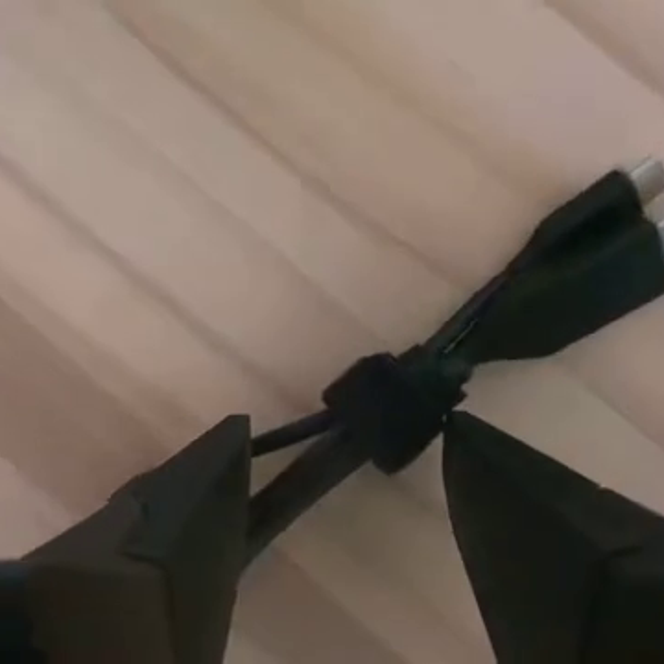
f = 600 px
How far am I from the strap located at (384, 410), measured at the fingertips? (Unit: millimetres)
7
